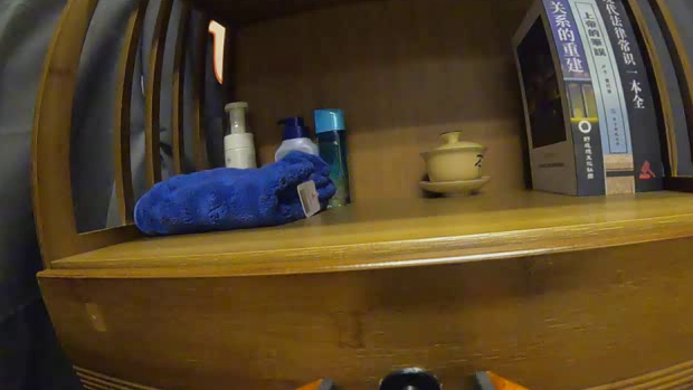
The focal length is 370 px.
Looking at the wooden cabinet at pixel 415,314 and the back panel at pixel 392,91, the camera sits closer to the wooden cabinet.
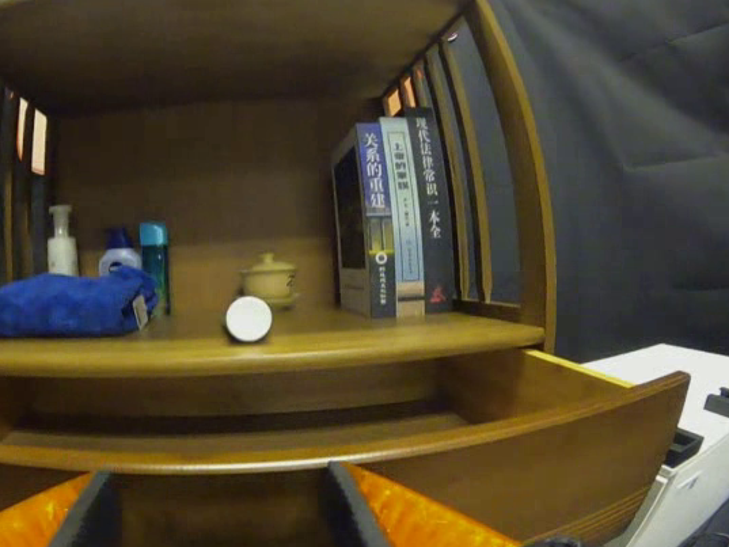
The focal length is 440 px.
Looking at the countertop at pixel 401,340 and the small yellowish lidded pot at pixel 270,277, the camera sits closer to the countertop.
